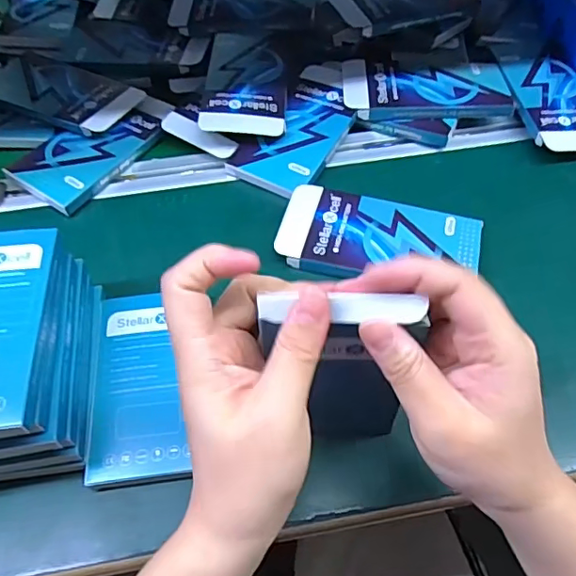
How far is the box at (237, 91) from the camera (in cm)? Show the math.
Edge pixels: (241, 34), (241, 134)
Physical size: about 9.6 cm
Size in pixels = 134 - 34 = 100 px
Focal length: about 520 px
Distance = focal length * physical size / size in pixels = 520 * 9.6 / 100 = 49.9 cm
